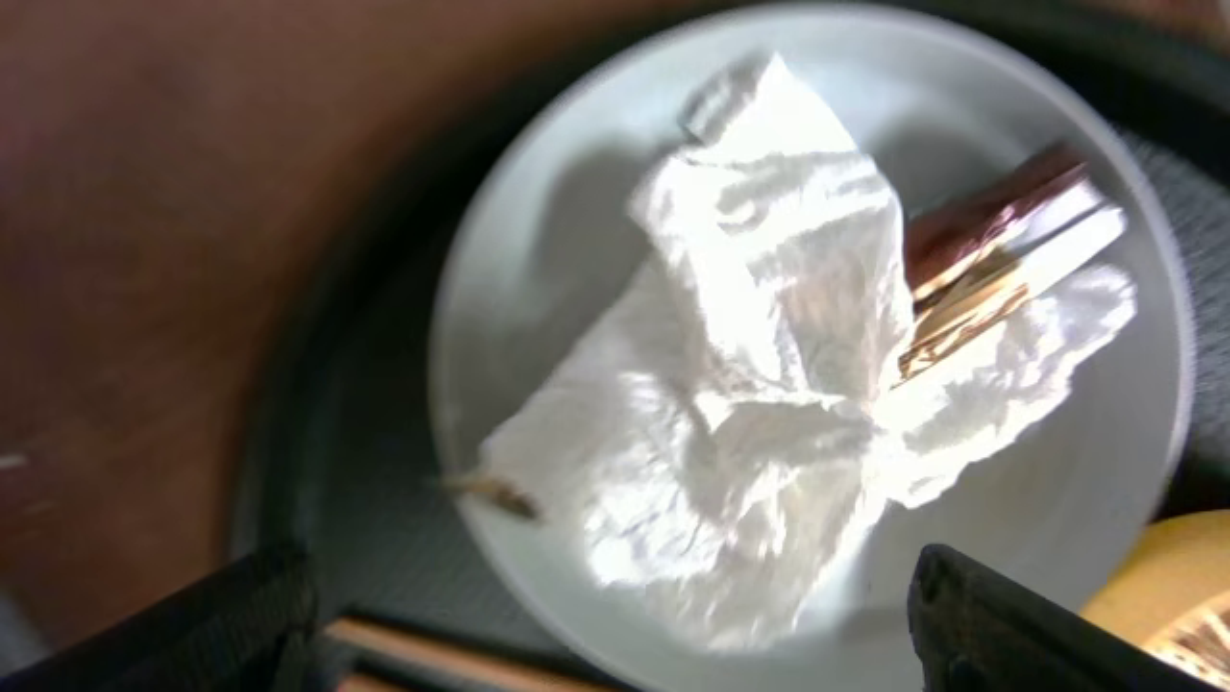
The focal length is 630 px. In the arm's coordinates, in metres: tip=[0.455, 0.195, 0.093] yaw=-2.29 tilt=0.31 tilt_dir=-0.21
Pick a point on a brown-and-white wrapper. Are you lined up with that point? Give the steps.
Brown-and-white wrapper: pixel (1000, 243)
Going straight down, the gripper lands at: (660, 408)
Offset right in the image ≈ 0.088 m
Offset up in the image ≈ 0.052 m
Image right, in the arm's axes = (cos(yaw), sin(yaw)) = (cos(-2.29), sin(-2.29)) = (-0.659, -0.752)
Image up, in the arm's axes = (-sin(yaw), cos(yaw)) = (0.752, -0.659)
Move = offset right * image right + offset up * image up = 0.088 * (-0.659, -0.752) + 0.052 * (0.752, -0.659) = (-0.019, -0.100) m
Target = tip + move = (0.455, 0.195) + (-0.019, -0.100) = (0.436, 0.095) m
Length of the move = sqrt((-0.019)^2 + (-0.100)^2) = 0.102 m
Lined up (within 0.02 m)? 0.102 >= 0.02, so no
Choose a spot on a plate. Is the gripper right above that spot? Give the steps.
Plate: pixel (519, 289)
Going straight down, the gripper lands at: (660, 408)
Offset right in the image ≈ -0.039 m
Offset up in the image ≈ 0.037 m
Image right, in the arm's axes = (cos(yaw), sin(yaw)) = (cos(-2.29), sin(-2.29)) = (-0.659, -0.752)
Image up, in the arm's axes = (-sin(yaw), cos(yaw)) = (0.752, -0.659)
Move = offset right * image right + offset up * image up = -0.039 * (-0.659, -0.752) + 0.037 * (0.752, -0.659) = (0.054, 0.005) m
Target = tip + move = (0.455, 0.195) + (0.054, 0.005) = (0.509, 0.200) m
Length of the move = sqrt(0.054^2 + 0.005^2) = 0.054 m
Lined up (within 0.02 m)? 0.054 >= 0.02, so no
